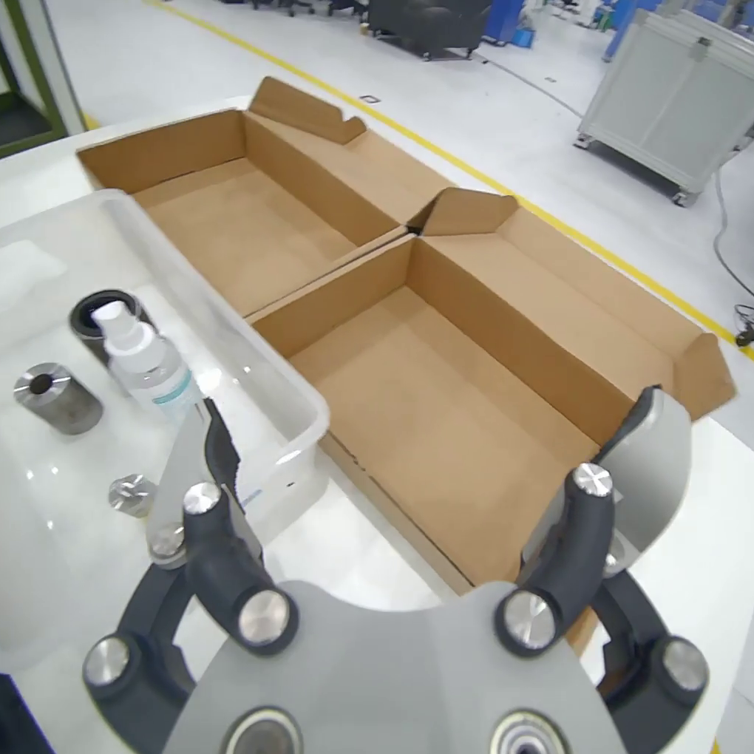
The silver cylinder at x=45, y=389 is roughly 39 mm across.
The depth of the silver cylinder at x=45, y=389 is 256 mm.
